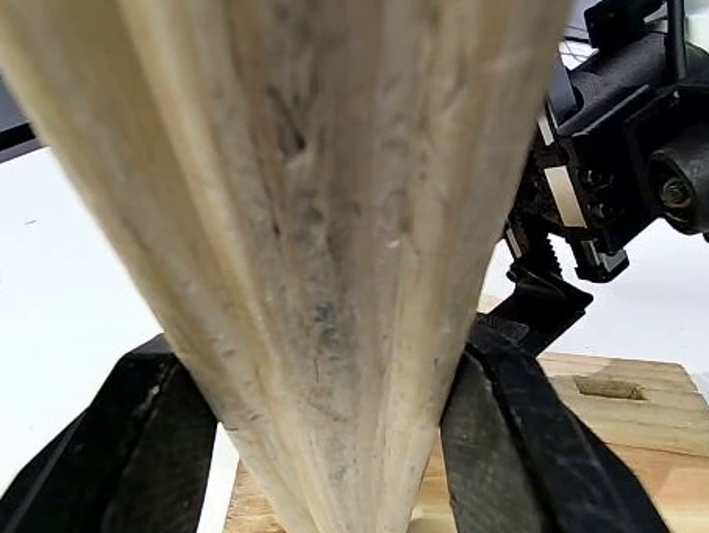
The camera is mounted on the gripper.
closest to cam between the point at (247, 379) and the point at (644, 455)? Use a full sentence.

Between the point at (247, 379) and the point at (644, 455), the one more in the foreground is the point at (247, 379).

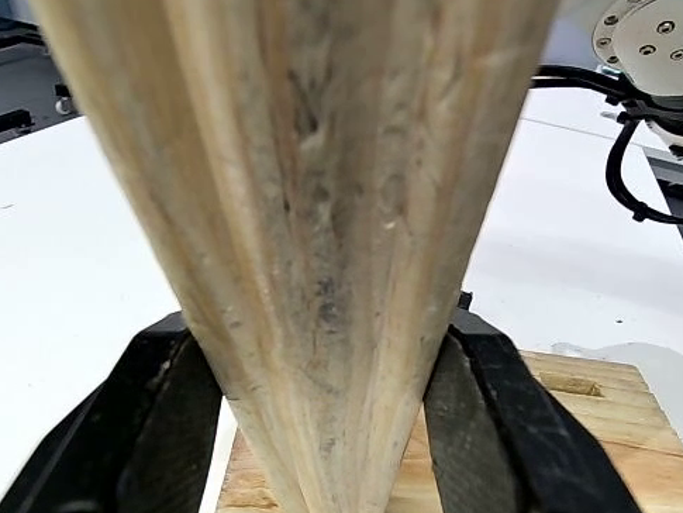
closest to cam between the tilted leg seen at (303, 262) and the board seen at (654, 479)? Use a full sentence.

Between the tilted leg seen at (303, 262) and the board seen at (654, 479), the one more in the foreground is the tilted leg.

